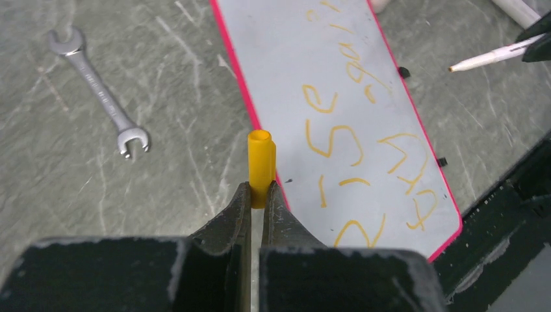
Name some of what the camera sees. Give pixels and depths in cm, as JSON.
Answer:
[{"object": "silver wrench", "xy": [102, 95], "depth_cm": 40.0}, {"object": "yellow marker cap", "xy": [262, 156], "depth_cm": 12.9}]

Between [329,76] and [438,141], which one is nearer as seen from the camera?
[329,76]

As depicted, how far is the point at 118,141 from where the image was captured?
0.39 metres

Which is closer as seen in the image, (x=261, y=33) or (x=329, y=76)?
(x=261, y=33)

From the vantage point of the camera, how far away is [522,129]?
480 millimetres

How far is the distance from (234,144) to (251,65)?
6.77 inches

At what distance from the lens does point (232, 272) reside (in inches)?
2.43

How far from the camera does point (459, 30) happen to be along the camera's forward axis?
19.53 inches

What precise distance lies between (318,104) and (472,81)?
1.169ft

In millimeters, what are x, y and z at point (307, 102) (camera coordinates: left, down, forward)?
(-34, -57, 291)

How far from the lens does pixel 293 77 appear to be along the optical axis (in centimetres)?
29.1

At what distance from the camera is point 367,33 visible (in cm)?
41.5

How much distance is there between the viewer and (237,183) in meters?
0.41

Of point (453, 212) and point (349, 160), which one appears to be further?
point (453, 212)

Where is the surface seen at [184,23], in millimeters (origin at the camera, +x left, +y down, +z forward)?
(141, -209, 435)

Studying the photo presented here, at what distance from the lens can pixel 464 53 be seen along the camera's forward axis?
490mm

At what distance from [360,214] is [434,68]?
0.34 meters

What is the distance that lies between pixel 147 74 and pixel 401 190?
0.39 meters
